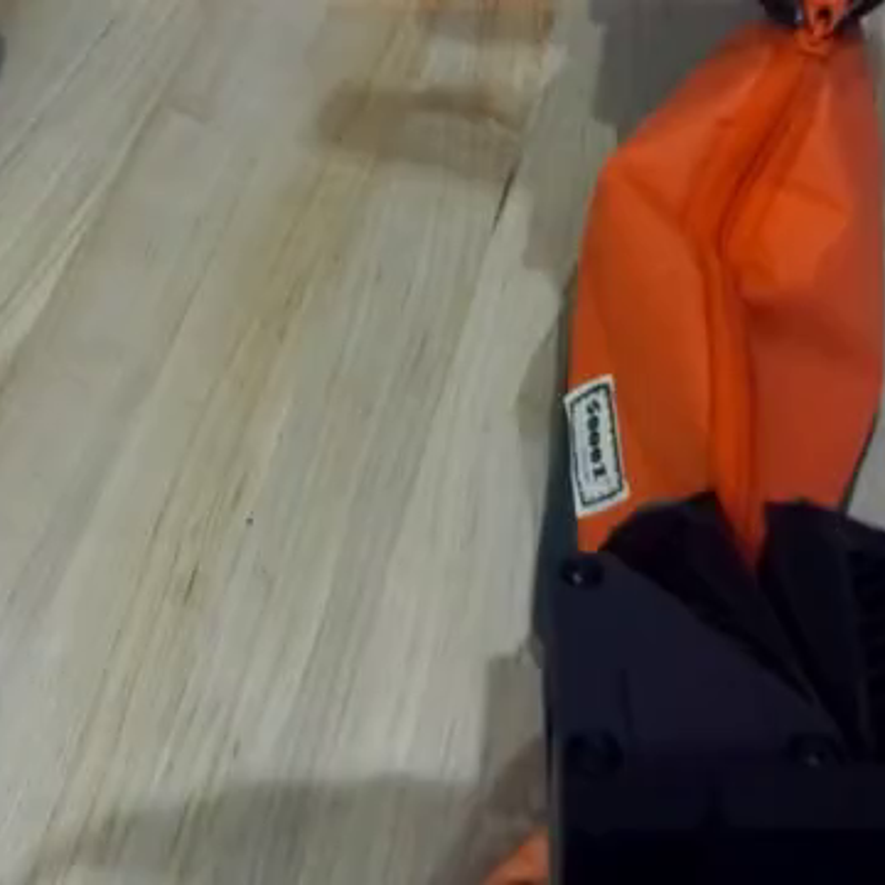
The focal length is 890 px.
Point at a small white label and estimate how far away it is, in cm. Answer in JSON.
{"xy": [596, 443], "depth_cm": 23.4}
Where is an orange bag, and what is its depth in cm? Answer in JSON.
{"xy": [738, 271], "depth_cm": 22.4}
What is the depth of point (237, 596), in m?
0.262
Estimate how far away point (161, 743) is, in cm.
24.4
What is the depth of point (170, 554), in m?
0.266
